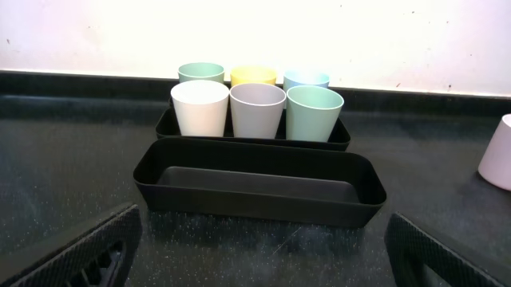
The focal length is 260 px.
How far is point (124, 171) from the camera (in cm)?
32.8
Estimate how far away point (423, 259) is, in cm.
6.7
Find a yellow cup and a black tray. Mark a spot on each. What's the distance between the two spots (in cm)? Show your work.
Yellow cup: pixel (245, 74), depth ≈ 43.9 cm
Black tray: pixel (309, 204), depth ≈ 24.9 cm
Difference in the image plane ≈ 18.8 cm
Depth difference = 43.9 - 24.9 = 19.0 cm
Total distance = √(difference in the image plane² + depth difference²) = √(18.8² + 19.0²) = 26.7 cm
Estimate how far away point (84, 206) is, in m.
0.277
